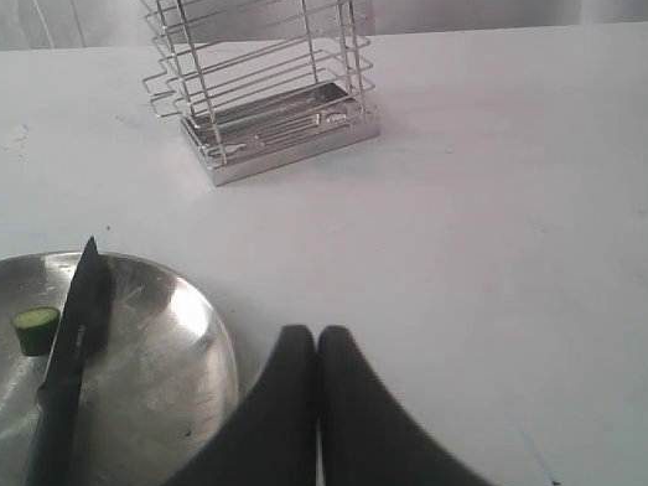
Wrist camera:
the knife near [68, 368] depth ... 0.33 m
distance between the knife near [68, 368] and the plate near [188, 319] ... 0.07 m
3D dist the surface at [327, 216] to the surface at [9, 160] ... 0.32 m
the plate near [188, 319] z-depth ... 0.36 m
